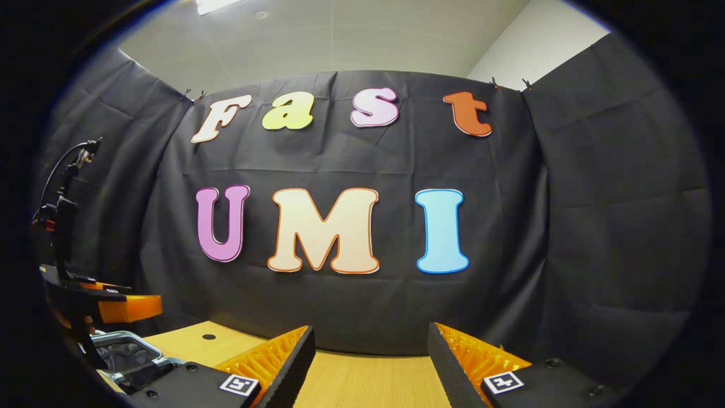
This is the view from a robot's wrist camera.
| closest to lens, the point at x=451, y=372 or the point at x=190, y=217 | The point at x=451, y=372. |
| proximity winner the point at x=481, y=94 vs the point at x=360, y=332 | The point at x=360, y=332. |
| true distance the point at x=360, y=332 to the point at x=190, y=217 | 82.9 centimetres. |
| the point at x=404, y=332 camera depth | 62.0 centimetres. |
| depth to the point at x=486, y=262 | 66.2 centimetres. |
